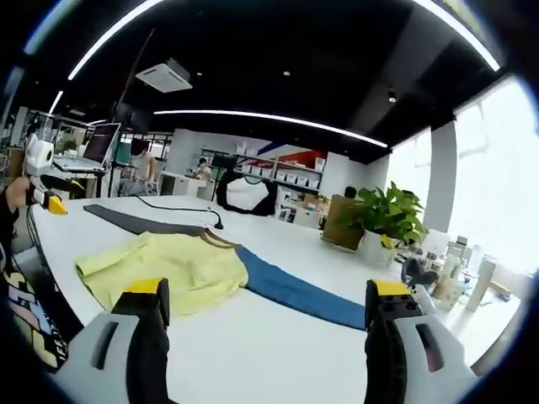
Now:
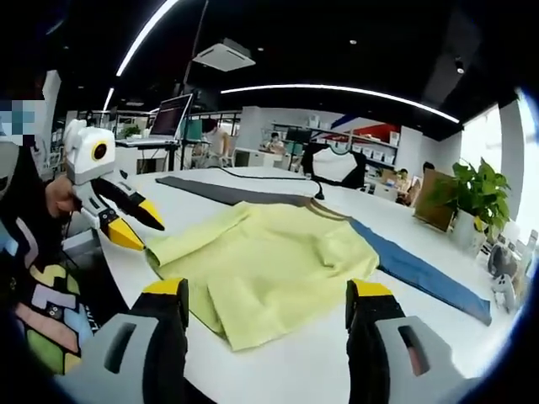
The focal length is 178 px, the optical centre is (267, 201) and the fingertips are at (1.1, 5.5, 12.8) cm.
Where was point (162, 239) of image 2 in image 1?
[83, 258]
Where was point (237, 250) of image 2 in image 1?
[132, 270]
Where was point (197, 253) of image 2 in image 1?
[105, 271]
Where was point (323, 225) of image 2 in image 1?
[207, 252]
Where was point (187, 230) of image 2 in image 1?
[100, 252]
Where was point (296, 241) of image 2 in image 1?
[178, 266]
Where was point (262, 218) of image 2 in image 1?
[156, 246]
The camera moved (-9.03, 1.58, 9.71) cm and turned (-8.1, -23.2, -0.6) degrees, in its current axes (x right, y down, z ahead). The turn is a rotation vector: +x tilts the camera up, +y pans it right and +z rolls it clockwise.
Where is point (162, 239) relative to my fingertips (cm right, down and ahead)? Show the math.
Match in image 1: (83, 258)
Lens distortion: too large to triangulate
Estimated depth: about 19.8 cm
Right of the camera: about -13.6 cm
Down from the camera: about 5.0 cm
From the fingertips = (right, down, depth) - fingertips = (-13.6, 5.0, 19.8) - (1.1, 5.5, 12.8) = (-14.7, -0.5, 7.0) cm
If I closed now, would that point be between the fingertips? no
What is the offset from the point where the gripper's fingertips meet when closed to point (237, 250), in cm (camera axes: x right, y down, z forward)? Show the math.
Match in image 1: (132, 270)
Lens distortion: too large to triangulate
Estimated depth: about 23.1 cm
Right of the camera: about -4.1 cm
Down from the camera: about 6.6 cm
From the fingertips = (right, down, depth) - fingertips = (-4.1, 6.6, 23.1) - (1.1, 5.5, 12.8) = (-5.2, 1.1, 10.3) cm
If I closed now, would that point be between the fingertips? no
